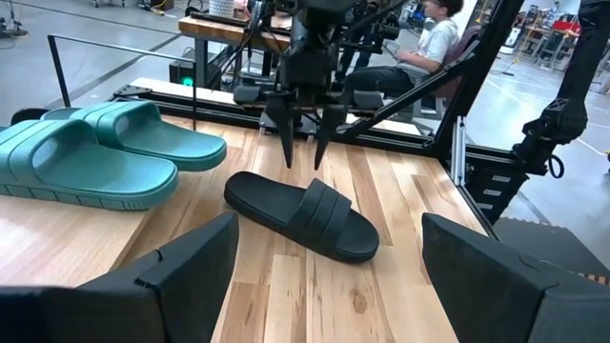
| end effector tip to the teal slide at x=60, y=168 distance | 392 mm |
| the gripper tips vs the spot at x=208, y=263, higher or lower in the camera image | higher |
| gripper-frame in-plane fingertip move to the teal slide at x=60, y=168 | 301 mm to the left, 61 mm down |
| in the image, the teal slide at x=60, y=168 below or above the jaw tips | above |
